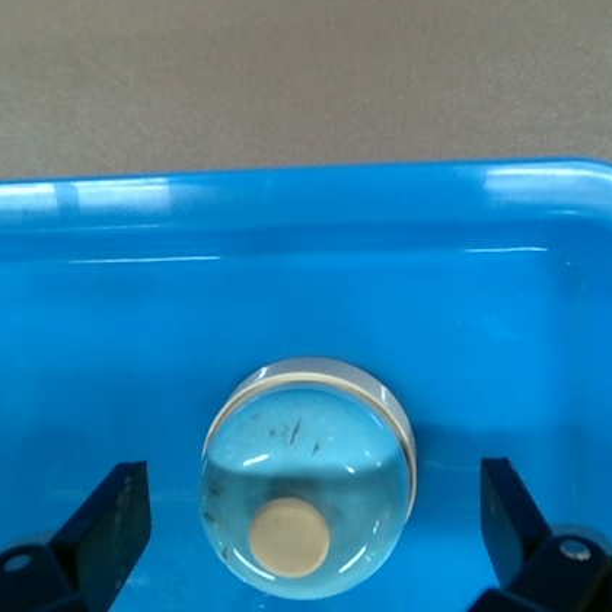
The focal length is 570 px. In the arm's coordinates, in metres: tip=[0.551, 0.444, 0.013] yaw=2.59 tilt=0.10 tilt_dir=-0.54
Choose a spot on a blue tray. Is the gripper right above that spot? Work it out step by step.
Blue tray: pixel (75, 324)
Spot straight below the gripper: (314, 469)
Error right in the picture: about -0.078 m
Error up in the picture: about 0.040 m
Picture right, in the arm's axes = (cos(yaw), sin(yaw)) = (cos(2.59), sin(2.59)) = (-0.852, 0.524)
Picture up, in the arm's axes = (-sin(yaw), cos(yaw)) = (-0.524, -0.852)
Move = error right * picture right + error up * picture up = -0.078 * (-0.852, 0.524) + 0.040 * (-0.524, -0.852) = (0.045, -0.075) m
New position = tip + move = (0.551, 0.444) + (0.045, -0.075) = (0.596, 0.369) m
Distance to move = sqrt(0.045^2 + (-0.075)^2) = 0.087 m
Lined up (within 0.02 m)? 0.087 >= 0.02, so no
